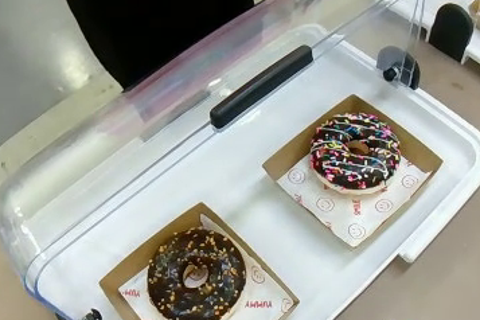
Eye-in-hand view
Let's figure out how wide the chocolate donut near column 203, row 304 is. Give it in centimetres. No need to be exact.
9 centimeters

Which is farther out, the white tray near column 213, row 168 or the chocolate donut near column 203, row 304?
the white tray

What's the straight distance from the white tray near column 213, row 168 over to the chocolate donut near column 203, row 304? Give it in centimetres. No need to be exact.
16 centimeters

